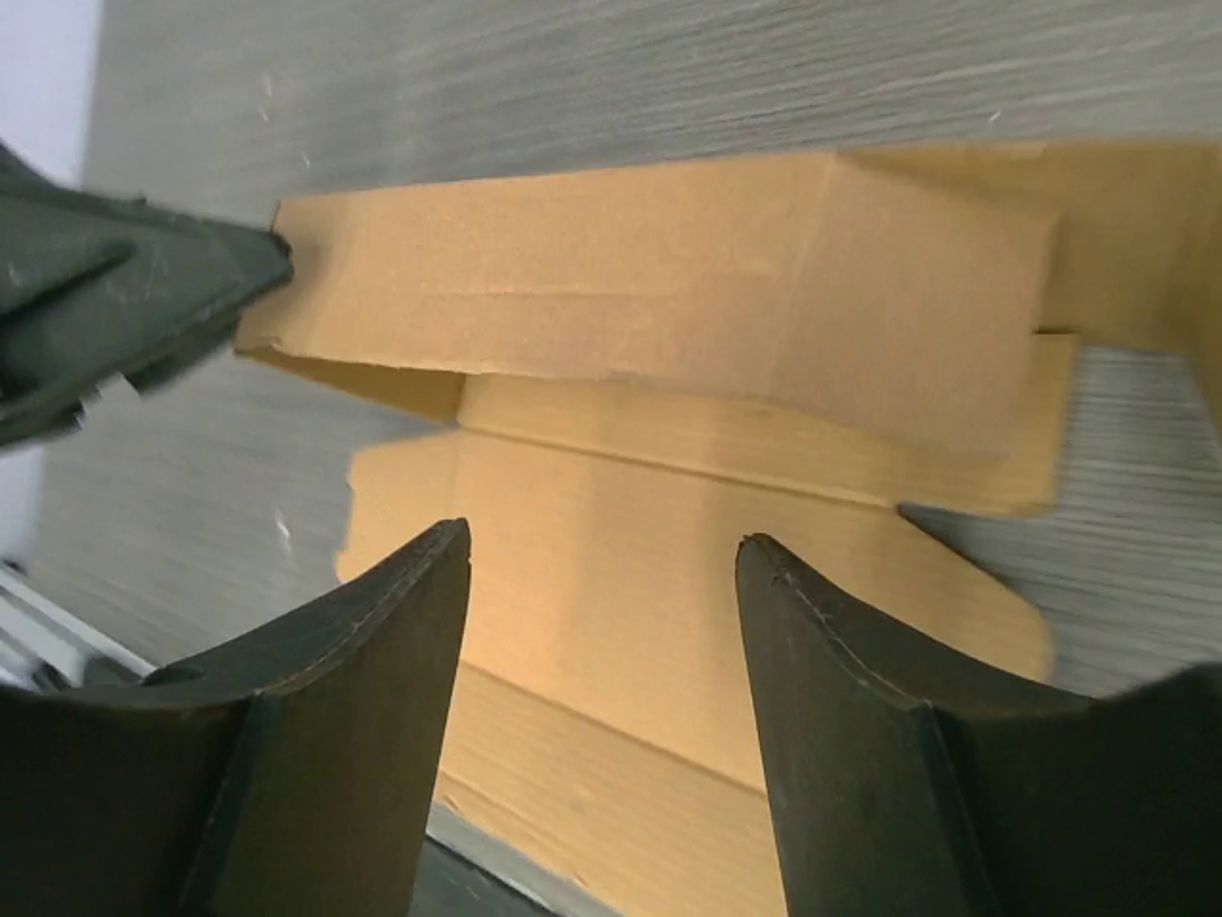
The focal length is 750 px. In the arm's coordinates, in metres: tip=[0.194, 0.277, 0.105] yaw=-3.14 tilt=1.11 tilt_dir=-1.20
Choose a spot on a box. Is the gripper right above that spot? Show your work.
Box: pixel (680, 358)
Spot straight below the gripper: (781, 547)
Error right in the image: about 0.025 m (as if seen from straight overhead; perspective puts the point's pixel left of the landing spot)
Error up in the image: about 0.033 m
Image right, in the arm's axes = (cos(yaw), sin(yaw)) = (cos(-3.14), sin(-3.14)) = (-1.000, -0.002)
Image up, in the arm's axes = (-sin(yaw), cos(yaw)) = (0.002, -1.000)
Move = error right * image right + error up * image up = 0.025 * (-1.000, -0.002) + 0.033 * (0.002, -1.000) = (-0.025, -0.033) m
Target = tip + move = (0.194, 0.277) + (-0.025, -0.033) = (0.169, 0.244) m
Length of the move = sqrt((-0.025)^2 + (-0.033)^2) = 0.041 m
Lined up (within 0.02 m)? 0.041 >= 0.02, so no
